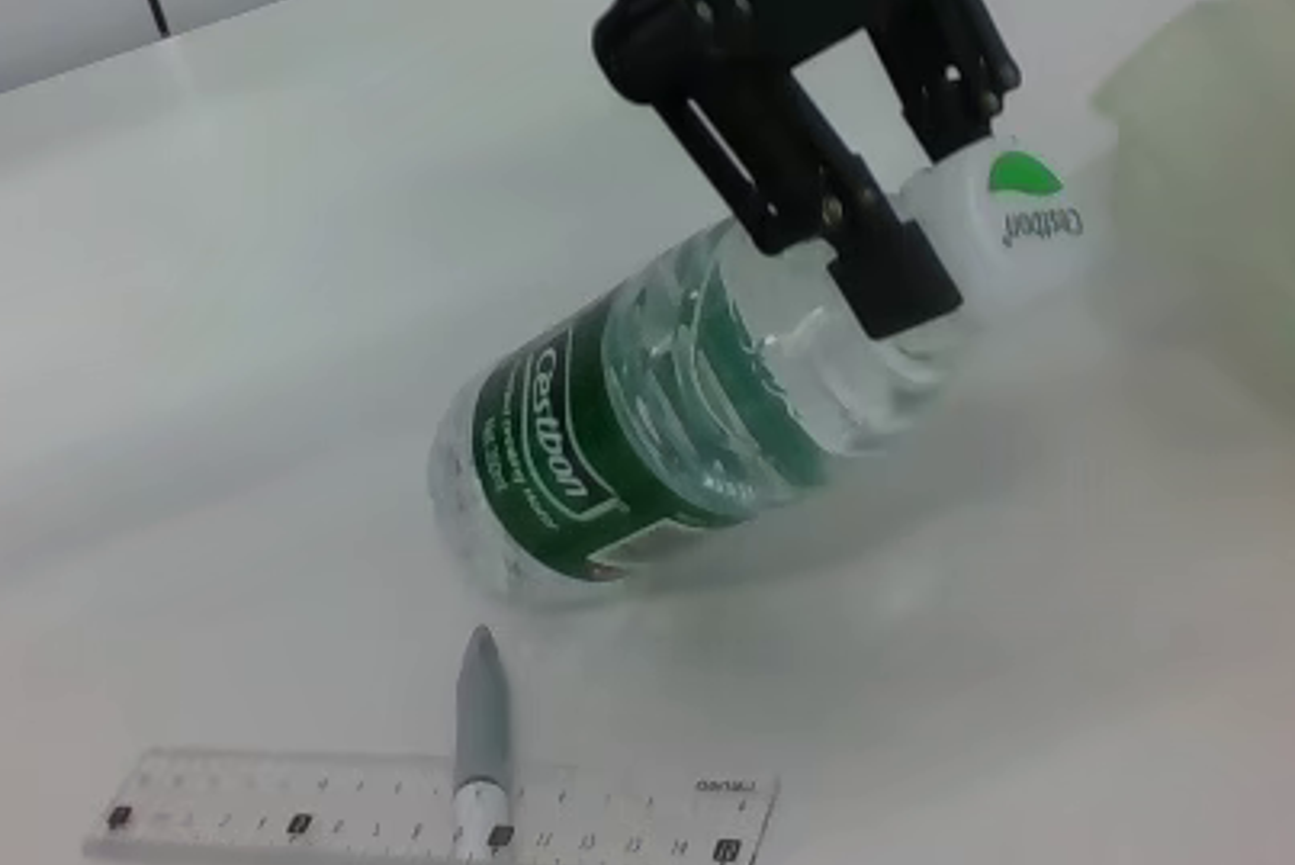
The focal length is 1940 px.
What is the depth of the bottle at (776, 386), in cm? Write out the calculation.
Actual size ≈ 5.6 cm
Opposite edges: (696, 239), (829, 482)
Apparent size = √((829 − 696)² + (482 − 239)²) = 277 px
Depth = focal length × actual size / apparent size = 1940 × 5.6 / 277 = 39.2 cm
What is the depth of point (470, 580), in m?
0.49
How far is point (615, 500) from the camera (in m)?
0.43
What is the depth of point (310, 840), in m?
0.42
